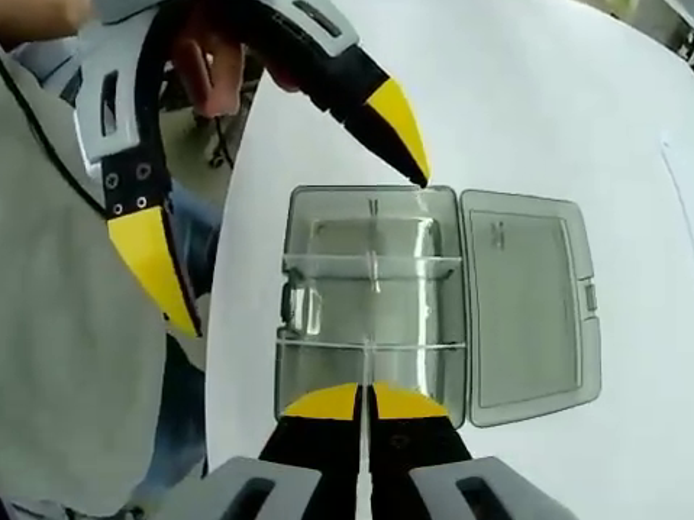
Looking at this photo, is pixel (554, 178) or pixel (442, 488) farther from where the picture was taken?
Measured from the camera, the farther of pixel (554, 178) and pixel (442, 488) is pixel (554, 178).

Checking: how far is the box at (367, 294) from my camera right now?
The box at (367, 294) is at a depth of 230 millimetres.

Find the real distance, not the image one, between pixel (554, 178) and the box at (367, 294).
A straight line from pixel (554, 178) to the box at (367, 294) would be 216 millimetres long.

